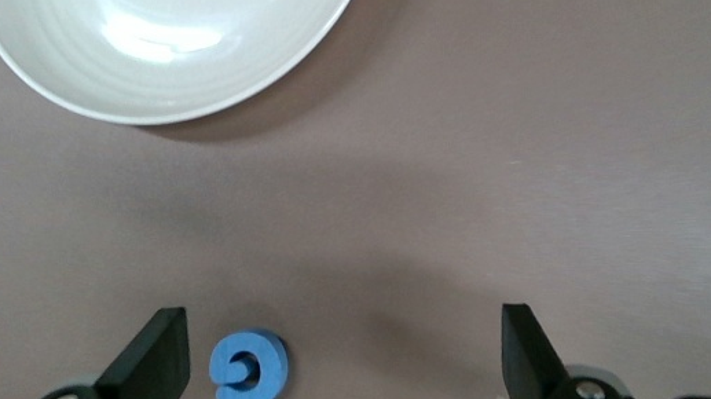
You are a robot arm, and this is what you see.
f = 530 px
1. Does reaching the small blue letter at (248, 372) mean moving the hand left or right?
Pretty sure it's left.
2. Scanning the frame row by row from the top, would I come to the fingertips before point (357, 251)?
No.
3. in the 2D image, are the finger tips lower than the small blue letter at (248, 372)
No.
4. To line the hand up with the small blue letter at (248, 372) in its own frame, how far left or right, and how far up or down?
Shift 44 millimetres to the left and 52 millimetres down.
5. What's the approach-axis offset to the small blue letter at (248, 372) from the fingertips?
Approximately 54 millimetres.
